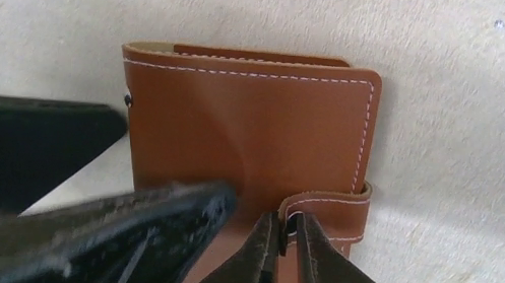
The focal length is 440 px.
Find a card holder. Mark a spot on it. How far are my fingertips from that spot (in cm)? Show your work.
Where the fingertips would meet: at (287, 221), depth ≈ 15.0 cm
Card holder: at (253, 119), depth ≈ 13.9 cm
Forward = object depth - fingertip depth = 13.9 - 15.0 = -1.1 cm
Right of the fingertips ≈ -1.1 cm
Down from the fingertips ≈ -3.3 cm
Straight-line distance = sqrt(forward^2 + right^2 + down^2) = sqrt((-1.1)^2 + (-1.1)^2 + (-3.3)^2) = 3.6 cm
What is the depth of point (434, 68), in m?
0.139
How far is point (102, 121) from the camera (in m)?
0.162
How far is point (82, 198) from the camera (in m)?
0.199
